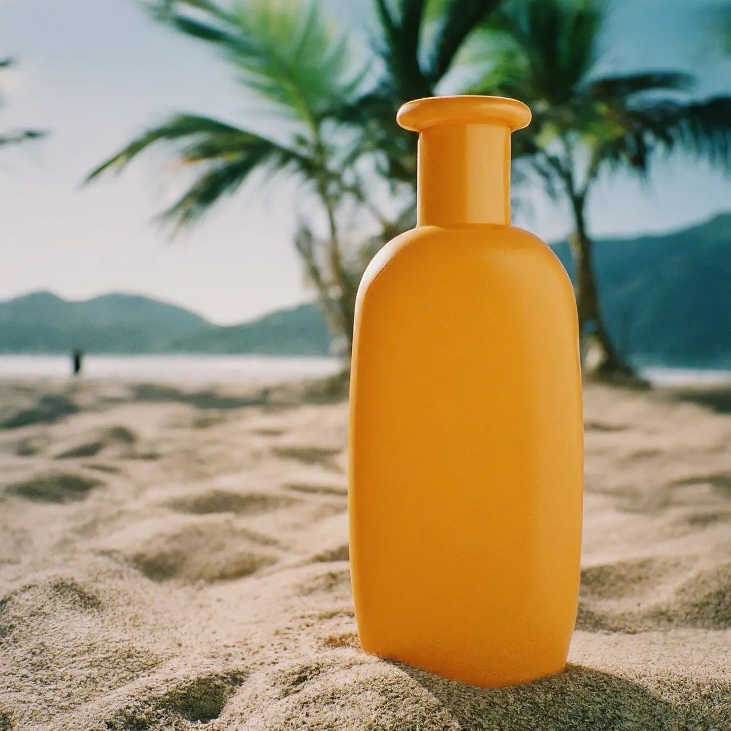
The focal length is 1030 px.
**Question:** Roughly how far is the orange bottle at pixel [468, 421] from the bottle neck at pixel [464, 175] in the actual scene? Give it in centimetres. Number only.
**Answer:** 7.9

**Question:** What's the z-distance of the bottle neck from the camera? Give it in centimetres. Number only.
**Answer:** 32.8

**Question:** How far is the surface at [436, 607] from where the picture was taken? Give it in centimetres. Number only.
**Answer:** 32.4

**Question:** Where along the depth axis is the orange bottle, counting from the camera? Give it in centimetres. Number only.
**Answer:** 31.5

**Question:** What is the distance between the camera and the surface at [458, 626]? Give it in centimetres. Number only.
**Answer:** 32.3

